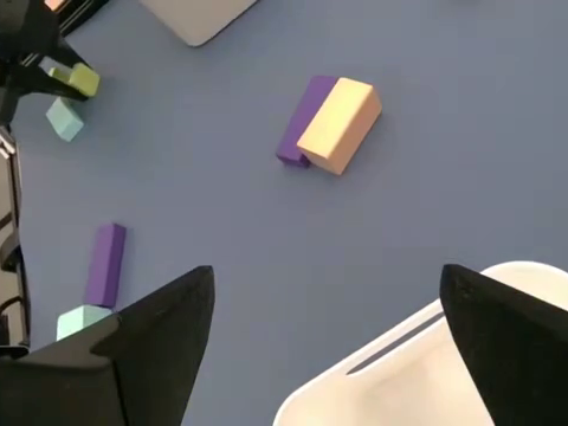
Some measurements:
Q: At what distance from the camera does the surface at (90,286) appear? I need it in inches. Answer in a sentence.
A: In this image, the depth of the surface at (90,286) is roughly 13.2 inches.
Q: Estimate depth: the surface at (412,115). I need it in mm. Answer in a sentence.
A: The distance from the camera to the surface at (412,115) is 272 millimetres.
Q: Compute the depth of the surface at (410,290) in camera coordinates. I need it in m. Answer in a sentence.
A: The surface at (410,290) sits 0.232 metres from the camera.
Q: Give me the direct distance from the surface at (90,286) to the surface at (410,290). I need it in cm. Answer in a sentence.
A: The straight-line distance between the surface at (90,286) and the surface at (410,290) is 26.8 centimetres.
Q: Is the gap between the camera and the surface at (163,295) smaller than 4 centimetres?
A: No
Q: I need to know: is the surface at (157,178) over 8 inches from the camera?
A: Yes
